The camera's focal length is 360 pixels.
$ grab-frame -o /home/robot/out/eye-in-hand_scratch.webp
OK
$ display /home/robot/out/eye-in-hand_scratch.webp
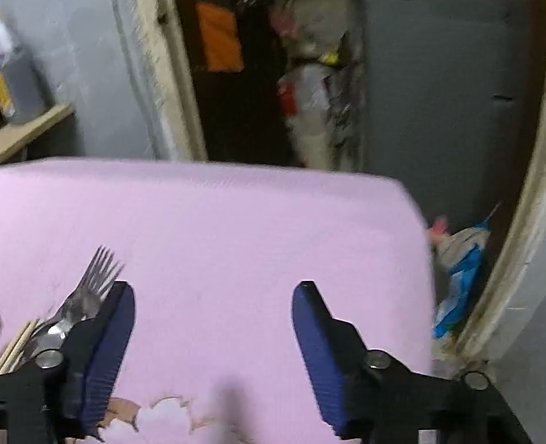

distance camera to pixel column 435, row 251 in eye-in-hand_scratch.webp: 39.6 inches.
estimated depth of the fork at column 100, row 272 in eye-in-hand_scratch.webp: 9.9 inches.
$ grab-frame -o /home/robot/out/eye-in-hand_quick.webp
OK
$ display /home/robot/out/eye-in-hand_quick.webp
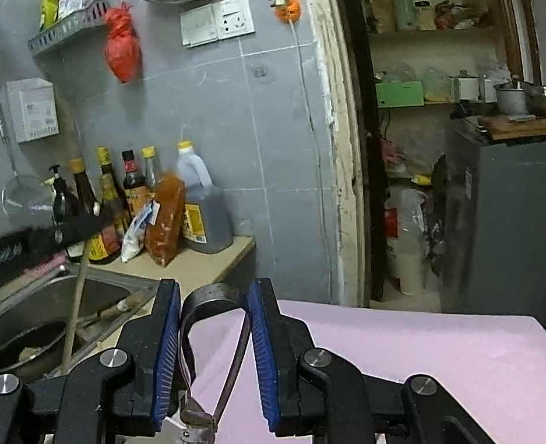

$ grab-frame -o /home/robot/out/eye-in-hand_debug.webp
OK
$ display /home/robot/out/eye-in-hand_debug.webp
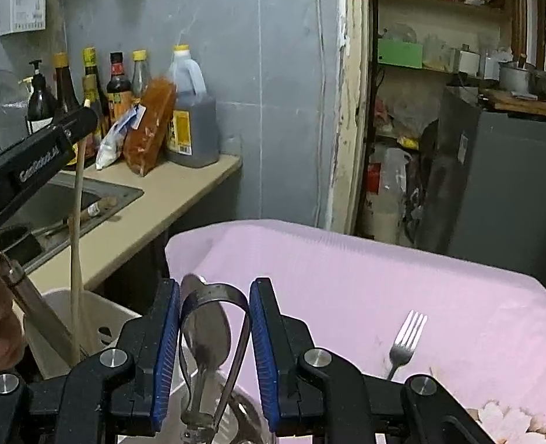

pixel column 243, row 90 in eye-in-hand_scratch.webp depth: 52.2 inches.
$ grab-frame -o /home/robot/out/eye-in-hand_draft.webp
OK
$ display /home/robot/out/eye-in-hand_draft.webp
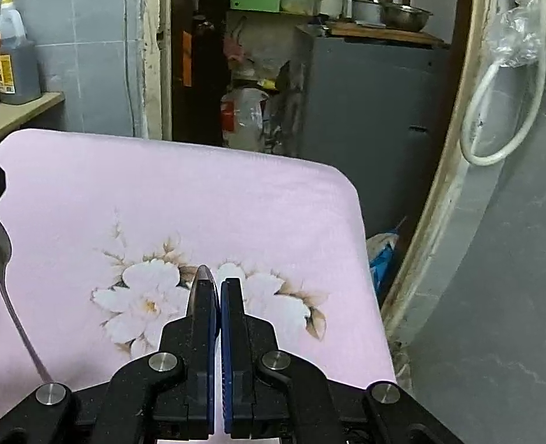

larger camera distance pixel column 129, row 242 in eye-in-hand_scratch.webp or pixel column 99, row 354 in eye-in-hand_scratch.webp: Pixel column 129, row 242 in eye-in-hand_scratch.webp.
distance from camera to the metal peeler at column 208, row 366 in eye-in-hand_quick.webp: 18.3 inches.
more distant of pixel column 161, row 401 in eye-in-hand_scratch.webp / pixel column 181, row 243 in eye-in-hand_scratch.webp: Pixel column 181, row 243 in eye-in-hand_scratch.webp.
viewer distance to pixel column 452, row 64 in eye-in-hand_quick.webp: 65.0 inches.
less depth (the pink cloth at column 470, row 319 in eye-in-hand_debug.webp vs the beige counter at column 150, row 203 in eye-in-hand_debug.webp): The pink cloth.
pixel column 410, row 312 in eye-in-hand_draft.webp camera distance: 40.7 inches.
